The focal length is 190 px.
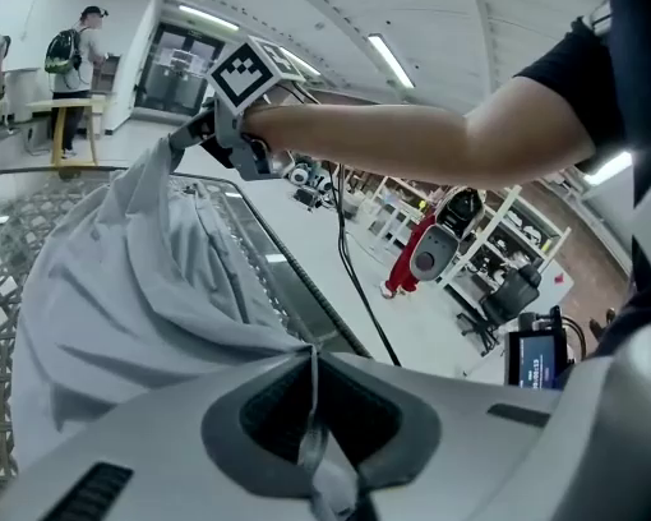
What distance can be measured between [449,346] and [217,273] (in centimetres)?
218.5

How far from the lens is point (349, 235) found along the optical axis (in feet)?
8.72

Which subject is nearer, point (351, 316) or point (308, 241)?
point (351, 316)

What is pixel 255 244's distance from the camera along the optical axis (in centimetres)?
30.5

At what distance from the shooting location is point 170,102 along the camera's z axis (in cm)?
318.5

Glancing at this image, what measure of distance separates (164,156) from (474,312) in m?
3.43

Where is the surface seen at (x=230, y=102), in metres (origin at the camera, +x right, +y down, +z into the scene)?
(-0.095, -0.165, 0.151)

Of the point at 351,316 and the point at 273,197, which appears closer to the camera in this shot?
the point at 351,316

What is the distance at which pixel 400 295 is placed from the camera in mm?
2008

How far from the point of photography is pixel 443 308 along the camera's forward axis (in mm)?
2275

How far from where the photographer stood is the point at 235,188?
435 millimetres

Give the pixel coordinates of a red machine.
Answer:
[420, 253]

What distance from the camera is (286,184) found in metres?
3.23

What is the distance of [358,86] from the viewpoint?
3.94 m

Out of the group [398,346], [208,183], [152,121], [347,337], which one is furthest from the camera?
[152,121]

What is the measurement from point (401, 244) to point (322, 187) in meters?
1.83

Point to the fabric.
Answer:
(124, 279)

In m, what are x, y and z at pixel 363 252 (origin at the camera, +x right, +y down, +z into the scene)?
(0.479, -0.105, 2.434)

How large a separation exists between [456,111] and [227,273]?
4.62 metres
